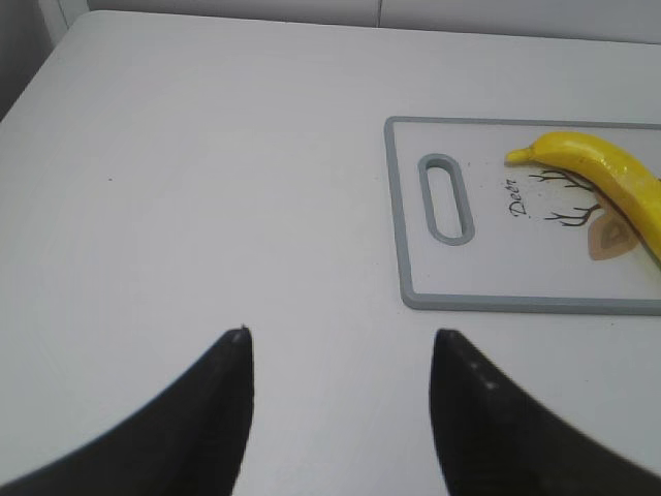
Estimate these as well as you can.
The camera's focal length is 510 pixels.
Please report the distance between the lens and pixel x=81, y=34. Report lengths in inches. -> ~24.1 inches
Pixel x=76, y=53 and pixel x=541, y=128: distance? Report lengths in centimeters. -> ~52.4 centimeters
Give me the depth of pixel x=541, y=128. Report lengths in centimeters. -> ~53.0 centimeters
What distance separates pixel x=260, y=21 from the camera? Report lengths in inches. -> ~25.7 inches
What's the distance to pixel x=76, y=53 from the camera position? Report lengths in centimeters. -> ~58.9 centimeters
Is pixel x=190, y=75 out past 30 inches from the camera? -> nope
